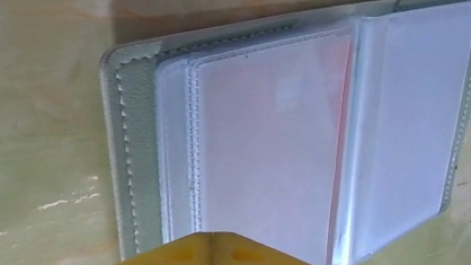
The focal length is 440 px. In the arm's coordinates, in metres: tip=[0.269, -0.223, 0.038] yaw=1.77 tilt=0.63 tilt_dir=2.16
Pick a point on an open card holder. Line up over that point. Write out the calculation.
Open card holder: pixel (298, 125)
Going straight down, the gripper lands at: (169, 190)
Offset right in the picture: about 0.041 m
Offset up in the picture: about 0.010 m
Picture right, in the arm's axes = (cos(yaw), sin(yaw)) = (cos(1.77), sin(1.77)) = (-0.198, 0.980)
Picture up, in the arm's axes = (-sin(yaw), cos(yaw)) = (-0.980, -0.198)
Move = offset right * picture right + offset up * picture up = 0.041 * (-0.198, 0.980) + 0.010 * (-0.980, -0.198) = (-0.018, 0.038) m
Goal = tip + move = (0.269, -0.223) + (-0.018, 0.038) = (0.251, -0.185) m
Distance to move = sqrt((-0.018)^2 + 0.038^2) = 0.042 m
Lined up to begin with (within 0.02 m)? 0.042 >= 0.02, so no
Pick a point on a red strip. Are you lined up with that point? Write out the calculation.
Red strip: pixel (343, 85)
Going straight down, the gripper lands at: (169, 190)
Offset right in the picture: about 0.058 m
Offset up in the picture: about 0.020 m
Picture right, in the arm's axes = (cos(yaw), sin(yaw)) = (cos(1.77), sin(1.77)) = (-0.198, 0.980)
Picture up, in the arm's axes = (-sin(yaw), cos(yaw)) = (-0.980, -0.198)
Move = offset right * picture right + offset up * picture up = 0.058 * (-0.198, 0.980) + 0.020 * (-0.980, -0.198) = (-0.031, 0.053) m
Goal = tip + move = (0.269, -0.223) + (-0.031, 0.053) = (0.238, -0.170) m
Distance to move = sqrt((-0.031)^2 + 0.053^2) = 0.061 m
Lined up (within 0.02 m)? 0.061 >= 0.02, so no
